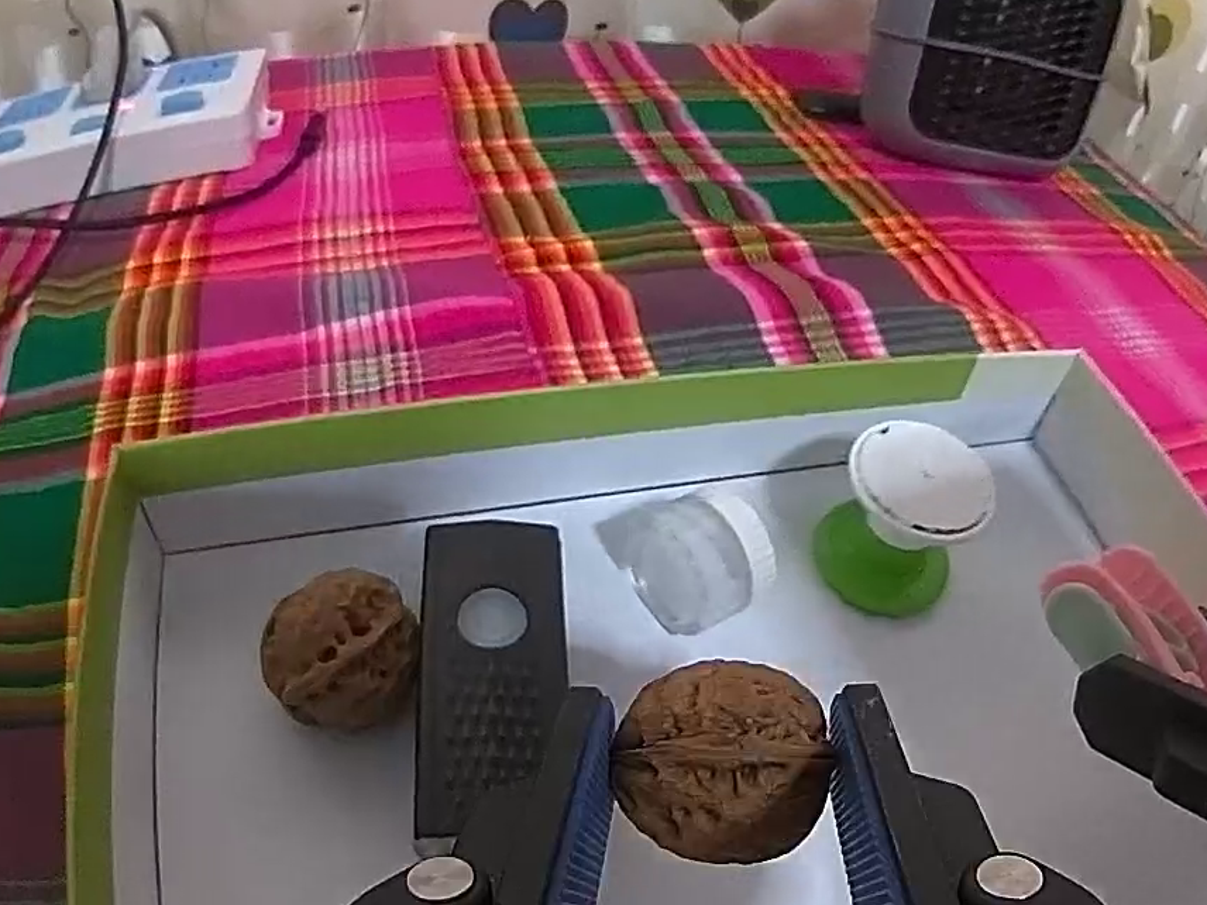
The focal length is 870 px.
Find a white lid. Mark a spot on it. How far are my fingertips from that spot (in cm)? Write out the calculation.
Where the fingertips would meet: at (717, 716), depth ~ 13.1 cm
White lid: at (740, 550), depth ~ 17.0 cm
Ahead = object depth - fingertip depth = 17.0 - 13.1 = 3.9 cm
Right of the fingertips ~ 0.5 cm
Down from the fingertips ~ -2.3 cm
Straight-line distance = sqrt(ahead**2 + right**2 + down**2) = sqrt(3.9**2 + 0.5**2 + (-2.3)**2) = 4.6 cm
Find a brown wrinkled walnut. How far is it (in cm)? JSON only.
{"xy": [718, 781], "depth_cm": 10.3}
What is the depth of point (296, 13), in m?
0.366
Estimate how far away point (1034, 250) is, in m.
0.342
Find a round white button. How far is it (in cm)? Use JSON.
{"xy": [491, 616], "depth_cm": 15.1}
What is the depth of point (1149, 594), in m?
0.149
